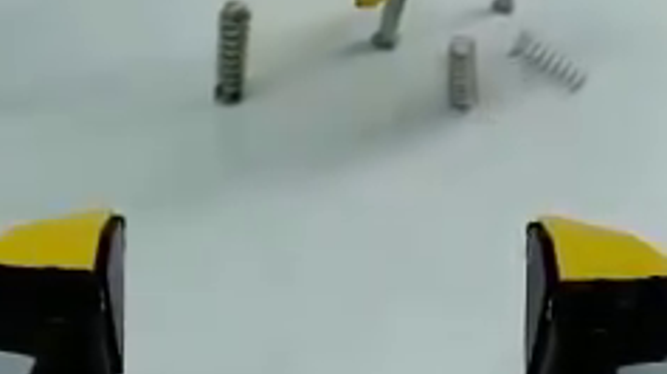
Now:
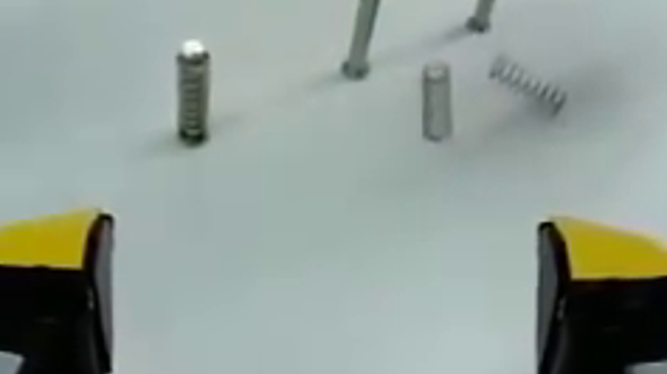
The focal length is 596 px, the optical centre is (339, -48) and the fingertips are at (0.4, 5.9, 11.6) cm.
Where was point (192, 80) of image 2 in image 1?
[232, 38]
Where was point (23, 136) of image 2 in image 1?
[56, 97]
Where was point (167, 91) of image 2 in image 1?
[206, 48]
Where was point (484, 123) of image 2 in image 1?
[507, 97]
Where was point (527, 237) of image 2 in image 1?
[520, 233]
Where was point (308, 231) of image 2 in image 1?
[336, 192]
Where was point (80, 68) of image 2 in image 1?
[114, 33]
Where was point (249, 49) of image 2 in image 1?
[283, 17]
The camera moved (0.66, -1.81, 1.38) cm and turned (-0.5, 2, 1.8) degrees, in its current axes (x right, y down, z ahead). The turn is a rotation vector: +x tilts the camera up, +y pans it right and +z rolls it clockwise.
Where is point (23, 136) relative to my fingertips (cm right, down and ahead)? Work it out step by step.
Same point in image 1: (56, 97)
Lens distortion: too large to triangulate
Depth by eye ~ 26.5 cm
Right of the camera ~ -16.2 cm
Down from the camera ~ 9.4 cm
Offset = (right, down, depth) - fingertips = (-16.2, 9.4, 26.5) - (0.4, 5.9, 11.6) = (-16.6, 3.5, 14.9) cm
Would the fingertips close on that exact spot? no
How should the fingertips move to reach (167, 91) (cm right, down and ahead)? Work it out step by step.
Same point in image 1: (206, 48)
Lens distortion: too large to triangulate
Depth by eye ~ 31.2 cm
Right of the camera ~ -9.4 cm
Down from the camera ~ 7.6 cm
Offset = (right, down, depth) - fingertips = (-9.4, 7.6, 31.2) - (0.4, 5.9, 11.6) = (-9.8, 1.7, 19.6) cm
Would the fingertips close on that exact spot? no
